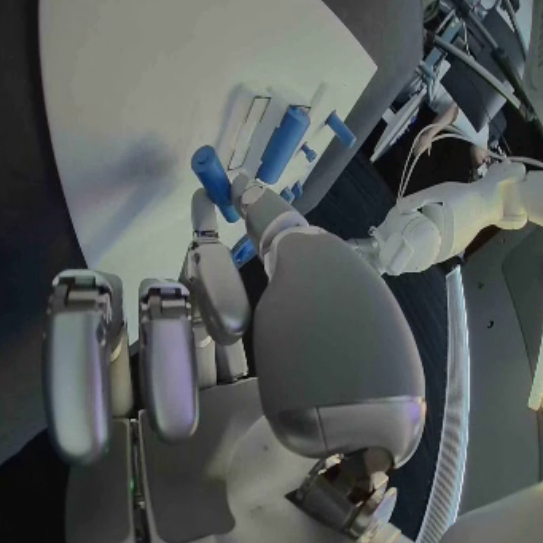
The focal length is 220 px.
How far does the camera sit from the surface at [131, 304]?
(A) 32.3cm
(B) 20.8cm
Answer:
(B) 20.8cm
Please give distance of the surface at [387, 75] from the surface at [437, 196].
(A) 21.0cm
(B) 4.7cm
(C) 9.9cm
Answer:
(A) 21.0cm
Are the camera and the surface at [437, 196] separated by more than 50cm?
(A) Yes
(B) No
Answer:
(B) No
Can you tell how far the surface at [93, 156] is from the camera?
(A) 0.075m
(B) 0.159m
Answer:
(A) 0.075m
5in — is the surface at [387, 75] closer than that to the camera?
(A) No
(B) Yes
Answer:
(A) No
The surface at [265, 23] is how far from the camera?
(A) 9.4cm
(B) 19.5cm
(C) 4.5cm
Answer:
(A) 9.4cm
